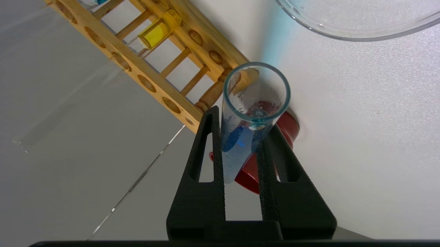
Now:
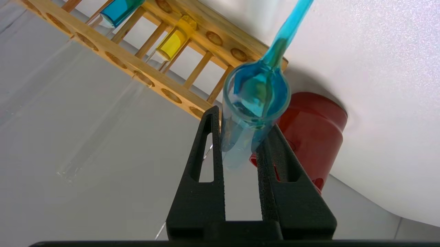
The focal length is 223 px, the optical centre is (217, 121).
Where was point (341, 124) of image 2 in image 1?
[293, 135]
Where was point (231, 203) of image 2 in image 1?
hidden
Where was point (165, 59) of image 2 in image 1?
[145, 47]
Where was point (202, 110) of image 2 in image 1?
[176, 102]
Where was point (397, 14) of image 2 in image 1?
[348, 53]
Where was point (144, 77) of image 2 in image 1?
[122, 60]
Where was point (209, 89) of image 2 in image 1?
[182, 83]
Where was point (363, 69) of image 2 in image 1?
[318, 91]
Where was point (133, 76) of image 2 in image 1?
[110, 57]
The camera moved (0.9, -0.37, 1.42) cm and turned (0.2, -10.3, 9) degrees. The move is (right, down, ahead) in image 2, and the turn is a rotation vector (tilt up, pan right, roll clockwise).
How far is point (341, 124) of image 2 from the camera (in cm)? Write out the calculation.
Same point in image 1: (293, 135)
Lens distortion: small
With the camera's turn undone = (293, 135) rotated by (-0.2, 10.3, -9) degrees = (343, 121)
Shift in y = 121 − 124 = -3 px, too small to triangulate
Depth ≈ 23.1 cm
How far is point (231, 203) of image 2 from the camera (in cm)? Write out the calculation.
Same point in image 1: hidden, so can't triangulate
Depth ≈ 40.6 cm
